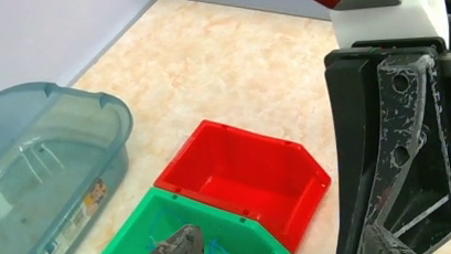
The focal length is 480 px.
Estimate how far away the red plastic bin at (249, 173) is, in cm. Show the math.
Real size ≈ 18.2 cm
Opposite edges: (184, 144), (315, 208)
Size in pixels = √((315 - 184)² + (208 - 144)²) = 146 px
Depth = focal length × real size / size in pixels = 480 × 18.2 / 146 = 59.8 cm
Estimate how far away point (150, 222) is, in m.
0.556
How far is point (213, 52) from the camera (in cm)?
85.0
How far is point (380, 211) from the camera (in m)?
0.220
